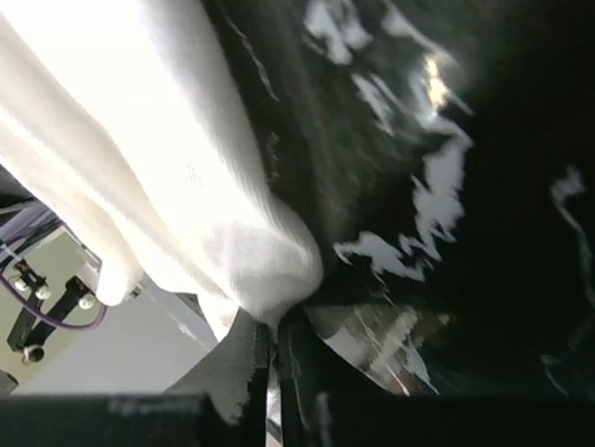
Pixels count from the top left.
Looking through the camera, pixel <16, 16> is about 9 cm away.
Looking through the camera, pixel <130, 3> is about 7 cm away.
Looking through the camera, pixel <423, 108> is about 5 cm away.
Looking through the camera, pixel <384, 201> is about 7 cm away.
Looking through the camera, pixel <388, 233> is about 8 cm away.
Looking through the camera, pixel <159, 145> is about 10 cm away.
